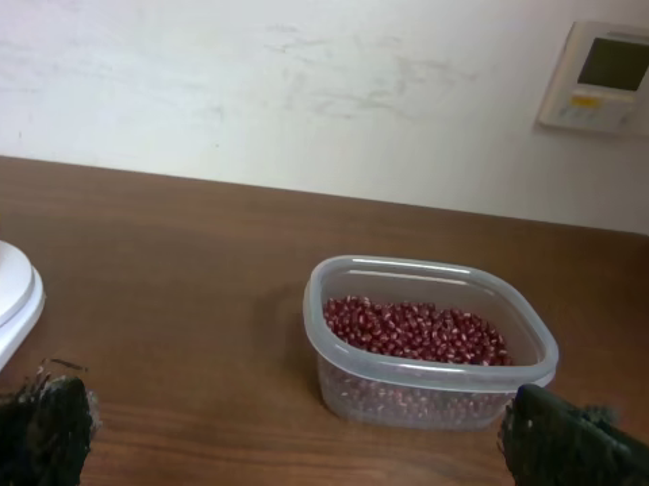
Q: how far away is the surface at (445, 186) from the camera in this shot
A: around 0.636 meters
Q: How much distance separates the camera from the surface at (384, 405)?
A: around 0.281 meters
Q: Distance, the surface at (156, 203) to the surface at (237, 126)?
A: around 0.148 meters
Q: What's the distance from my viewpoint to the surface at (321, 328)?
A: around 0.266 meters
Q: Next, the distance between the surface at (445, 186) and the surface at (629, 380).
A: around 0.331 meters
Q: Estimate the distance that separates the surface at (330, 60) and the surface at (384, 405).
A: around 0.423 meters
